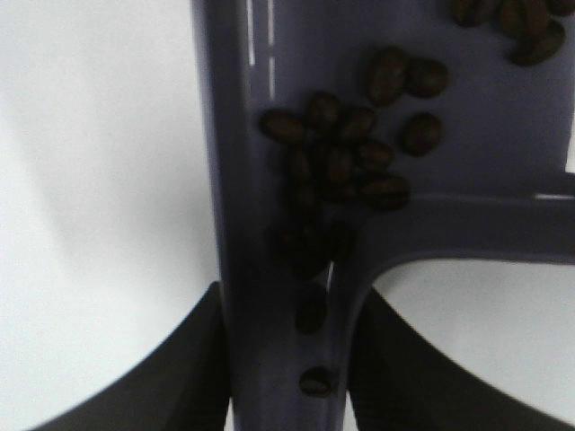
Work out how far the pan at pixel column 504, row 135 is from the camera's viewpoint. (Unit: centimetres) 11.3 centimetres or so.
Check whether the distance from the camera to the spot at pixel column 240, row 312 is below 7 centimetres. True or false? false
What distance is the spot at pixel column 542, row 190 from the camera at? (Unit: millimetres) That's 120 millimetres.
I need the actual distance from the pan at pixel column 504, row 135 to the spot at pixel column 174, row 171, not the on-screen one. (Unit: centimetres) I'd say 9.3 centimetres.
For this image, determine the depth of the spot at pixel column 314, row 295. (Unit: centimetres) Somewhere near 13.1 centimetres.
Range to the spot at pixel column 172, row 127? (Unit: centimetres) Around 13.1 centimetres.
